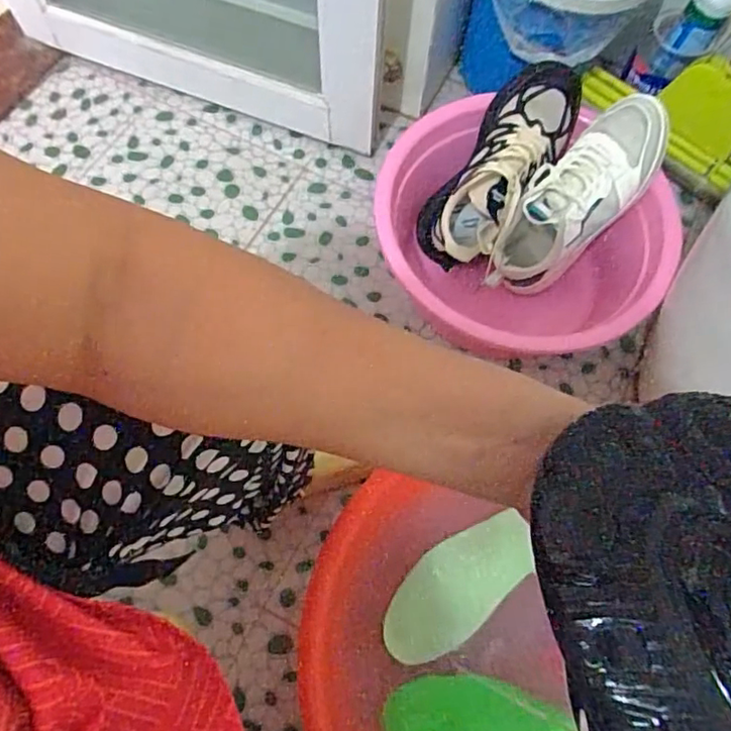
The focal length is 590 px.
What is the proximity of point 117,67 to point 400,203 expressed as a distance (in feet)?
1.911

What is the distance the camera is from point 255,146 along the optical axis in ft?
3.279

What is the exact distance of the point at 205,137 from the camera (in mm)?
1013

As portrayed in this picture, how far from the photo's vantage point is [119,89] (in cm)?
104.1

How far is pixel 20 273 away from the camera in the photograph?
22.0cm

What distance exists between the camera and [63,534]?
35.9 centimetres

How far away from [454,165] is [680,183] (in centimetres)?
40.1

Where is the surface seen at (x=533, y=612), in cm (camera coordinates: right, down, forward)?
(18.7, 27.5, 65.5)

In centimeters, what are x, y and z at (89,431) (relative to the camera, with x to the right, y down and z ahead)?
(-15.3, 3.7, 32.6)

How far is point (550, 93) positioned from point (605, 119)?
0.081 meters

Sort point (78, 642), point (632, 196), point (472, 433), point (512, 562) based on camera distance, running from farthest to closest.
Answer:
point (632, 196) > point (512, 562) > point (78, 642) > point (472, 433)

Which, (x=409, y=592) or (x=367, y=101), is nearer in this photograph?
(x=409, y=592)

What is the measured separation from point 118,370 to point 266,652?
0.566 m

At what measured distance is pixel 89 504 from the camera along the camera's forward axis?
13.72 inches

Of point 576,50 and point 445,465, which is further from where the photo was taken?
point 576,50

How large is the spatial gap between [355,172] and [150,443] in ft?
2.528

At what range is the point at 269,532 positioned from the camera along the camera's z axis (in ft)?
2.479

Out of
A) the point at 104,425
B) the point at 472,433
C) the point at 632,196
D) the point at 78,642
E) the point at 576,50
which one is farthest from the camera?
the point at 576,50

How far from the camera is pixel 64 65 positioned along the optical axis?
3.477 ft

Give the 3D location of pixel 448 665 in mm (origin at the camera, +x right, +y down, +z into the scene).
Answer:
(91, 329, 645)

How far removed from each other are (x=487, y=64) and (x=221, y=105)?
1.526 ft

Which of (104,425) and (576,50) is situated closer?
(104,425)

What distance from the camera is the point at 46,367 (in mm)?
250
